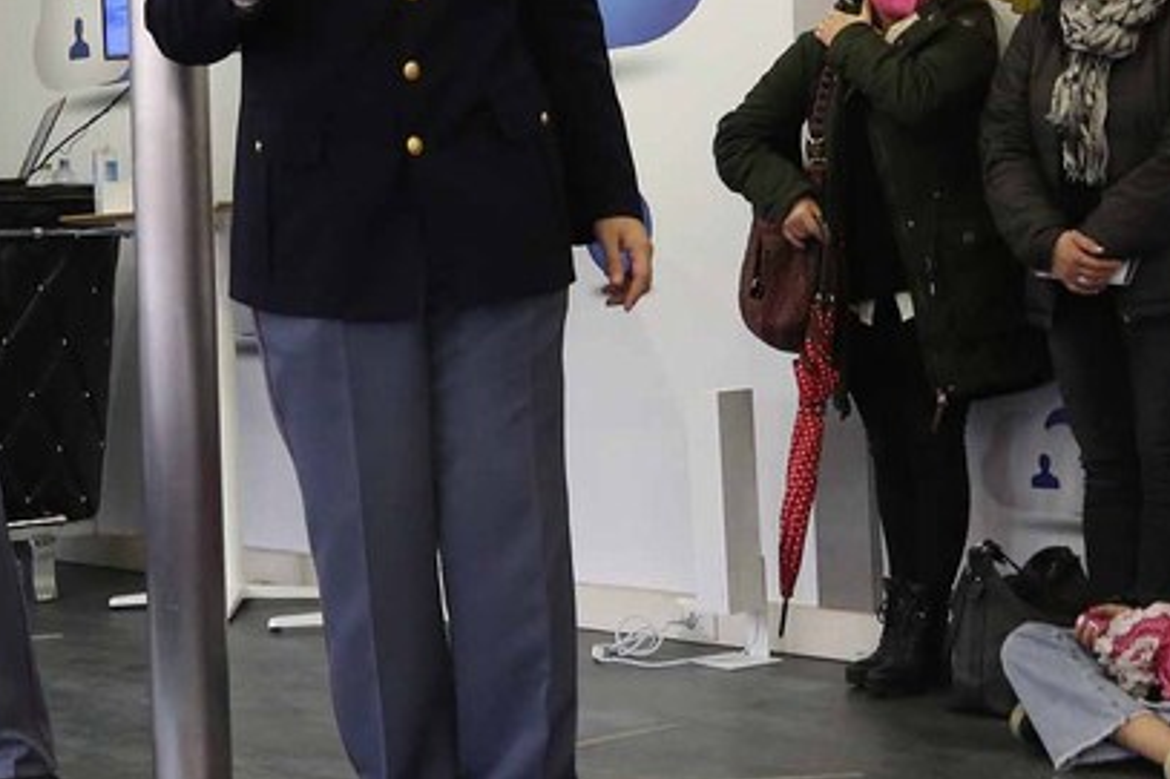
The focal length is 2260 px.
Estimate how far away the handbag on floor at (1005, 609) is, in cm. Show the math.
Edges: (992, 541), (992, 718)
True span ≈ 34.5 cm
Span in the image = 718 - 541 = 177 px
Depth = focal length × true span / span in the image = 2260 × 34.5 / 177 = 440.5 cm
